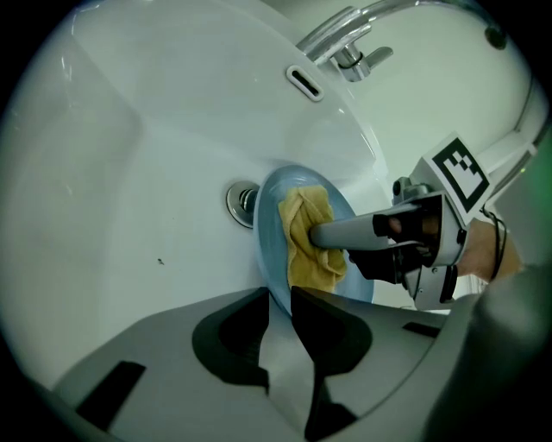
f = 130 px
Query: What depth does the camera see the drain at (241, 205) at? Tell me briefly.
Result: The drain at (241, 205) sits about 132 millimetres away.
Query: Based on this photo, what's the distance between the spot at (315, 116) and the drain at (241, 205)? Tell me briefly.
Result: Approximately 143 millimetres.
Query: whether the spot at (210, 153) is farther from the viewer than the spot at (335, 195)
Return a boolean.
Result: false
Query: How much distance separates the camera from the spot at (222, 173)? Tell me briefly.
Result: Looks like 130 millimetres.
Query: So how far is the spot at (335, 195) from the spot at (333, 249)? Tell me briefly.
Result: ~121 millimetres
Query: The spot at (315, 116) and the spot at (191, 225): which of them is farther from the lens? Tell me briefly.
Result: The spot at (315, 116) is more distant.
